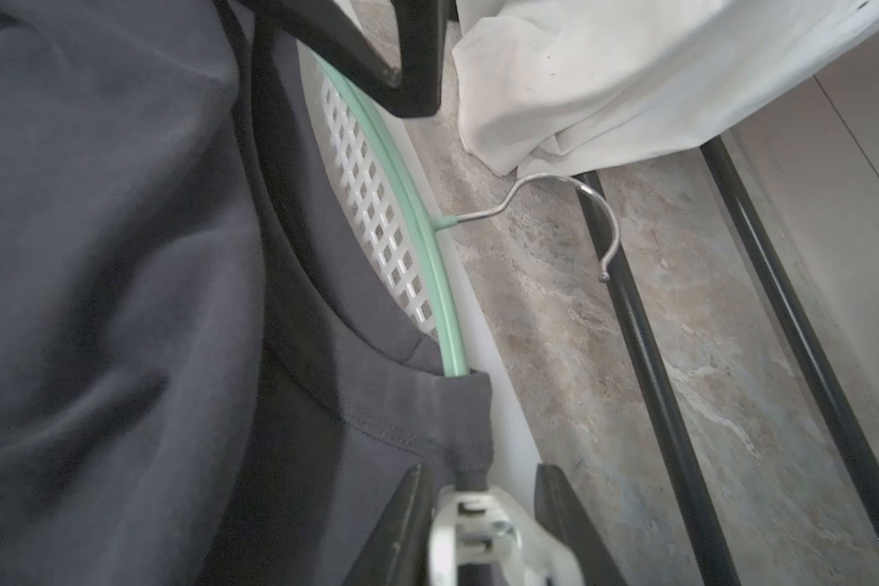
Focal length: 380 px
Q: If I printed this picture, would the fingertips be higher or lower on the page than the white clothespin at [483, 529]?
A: higher
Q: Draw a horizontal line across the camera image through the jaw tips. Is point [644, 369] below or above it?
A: above
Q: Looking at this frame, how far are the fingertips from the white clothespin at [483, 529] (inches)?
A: 0.8
